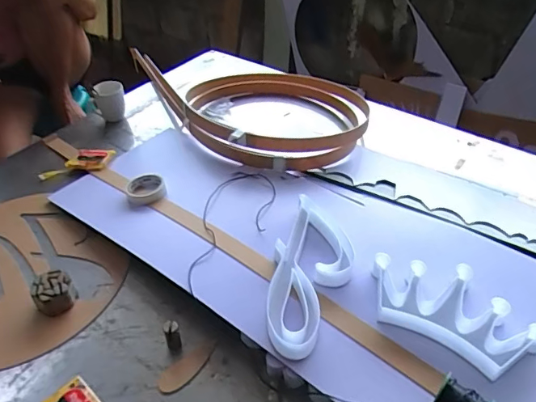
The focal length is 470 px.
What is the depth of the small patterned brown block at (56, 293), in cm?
88.1
